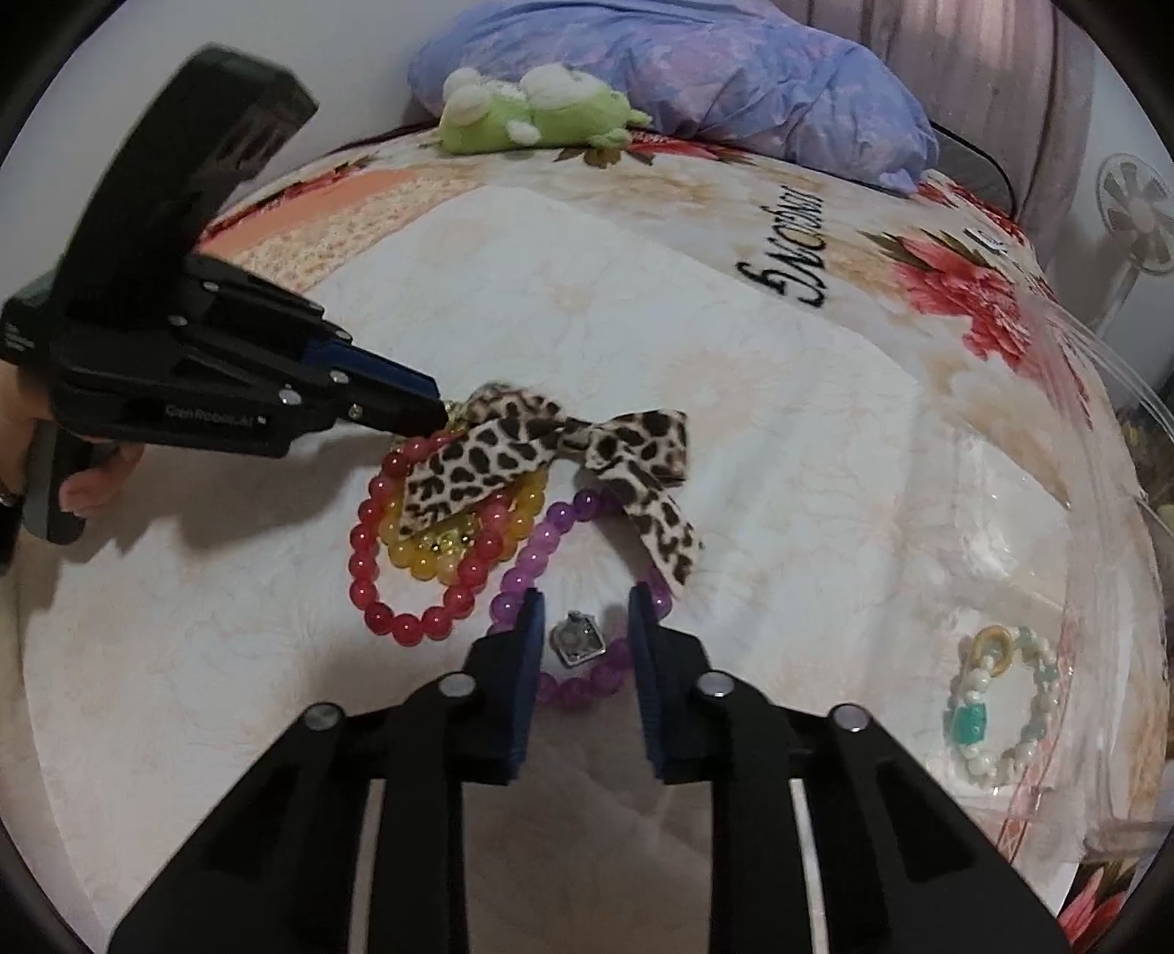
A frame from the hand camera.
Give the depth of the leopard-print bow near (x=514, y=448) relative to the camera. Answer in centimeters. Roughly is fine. ~15 cm
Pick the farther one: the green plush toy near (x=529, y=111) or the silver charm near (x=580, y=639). The green plush toy
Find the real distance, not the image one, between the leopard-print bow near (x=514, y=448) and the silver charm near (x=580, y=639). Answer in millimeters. ~65 mm
